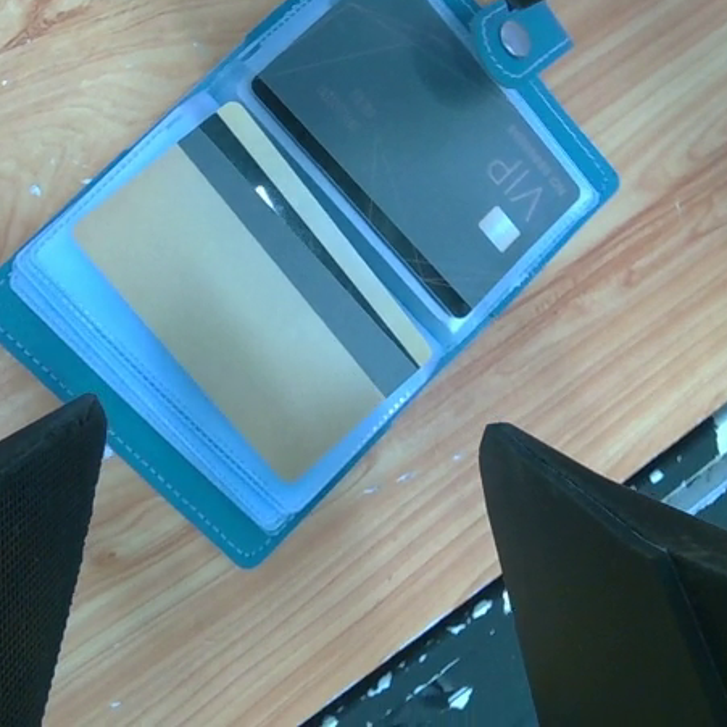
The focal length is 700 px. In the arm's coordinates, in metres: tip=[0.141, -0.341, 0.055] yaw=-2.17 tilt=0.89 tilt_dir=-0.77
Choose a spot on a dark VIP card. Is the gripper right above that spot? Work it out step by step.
Dark VIP card: at (376, 89)
Where the gripper would land: (268, 418)
Offset right in the picture ~ 0.026 m
Offset up in the picture ~ 0.087 m
Picture right, in the arm's axes = (cos(yaw), sin(yaw)) = (cos(-2.17), sin(-2.17)) = (-0.564, -0.826)
Picture up, in the arm's axes = (-sin(yaw), cos(yaw)) = (0.826, -0.564)
Move = offset right * picture right + offset up * picture up = 0.026 * (-0.564, -0.826) + 0.087 * (0.826, -0.564) = (0.057, -0.071) m
New position = tip + move = (0.141, -0.341) + (0.057, -0.071) = (0.198, -0.412) m
Distance to move = sqrt(0.057**2 + (-0.071)**2) = 0.091 m
Lined up (within 0.02 m)? 0.091 >= 0.02, so no
